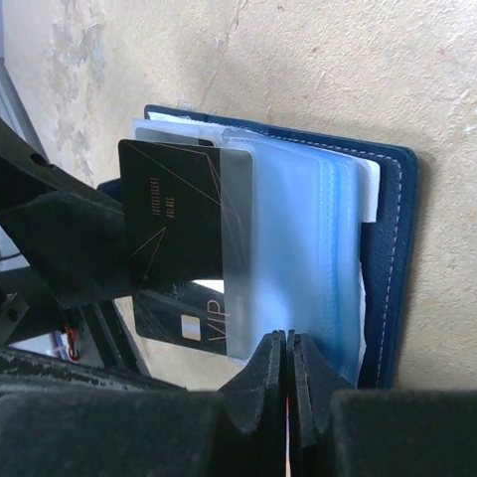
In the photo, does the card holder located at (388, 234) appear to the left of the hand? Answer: no
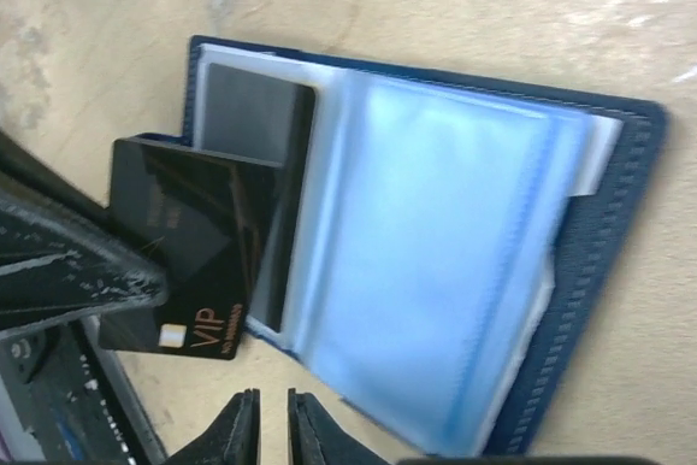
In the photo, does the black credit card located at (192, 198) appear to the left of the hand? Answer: yes
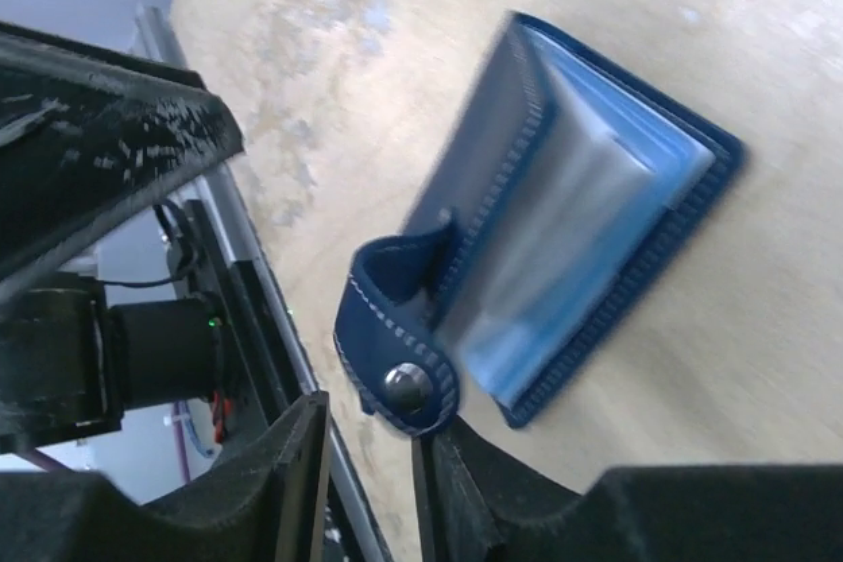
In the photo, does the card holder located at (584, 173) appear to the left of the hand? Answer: no
